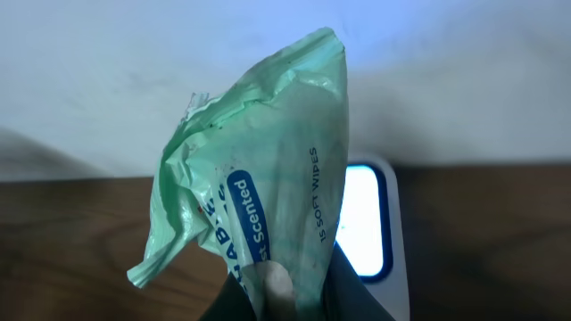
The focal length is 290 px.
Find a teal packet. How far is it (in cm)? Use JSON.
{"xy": [246, 196], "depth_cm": 7.0}
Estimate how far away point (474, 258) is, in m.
0.235
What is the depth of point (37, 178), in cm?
46.5
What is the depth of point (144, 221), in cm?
35.0
